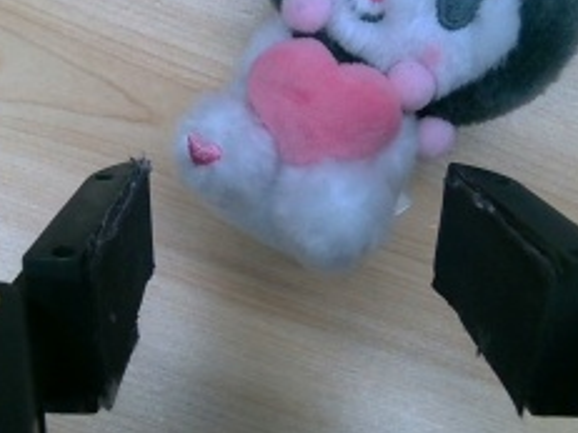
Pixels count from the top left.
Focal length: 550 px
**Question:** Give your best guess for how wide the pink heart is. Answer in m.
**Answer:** 0.024

